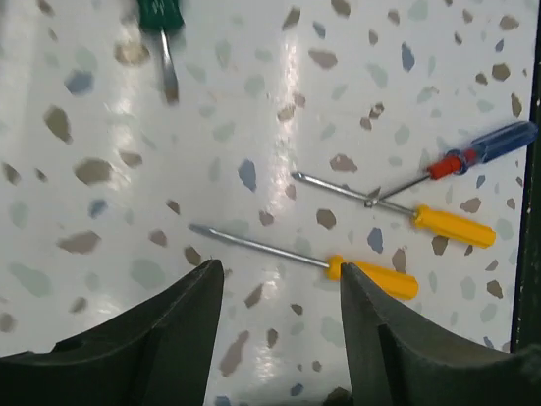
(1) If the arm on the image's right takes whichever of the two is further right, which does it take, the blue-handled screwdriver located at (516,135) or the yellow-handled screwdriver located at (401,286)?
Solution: The blue-handled screwdriver.
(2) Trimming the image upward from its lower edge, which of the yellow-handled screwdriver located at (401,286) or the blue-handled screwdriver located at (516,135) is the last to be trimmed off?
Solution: The blue-handled screwdriver.
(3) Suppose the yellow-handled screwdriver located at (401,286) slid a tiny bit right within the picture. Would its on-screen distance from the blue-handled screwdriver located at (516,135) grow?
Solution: No.
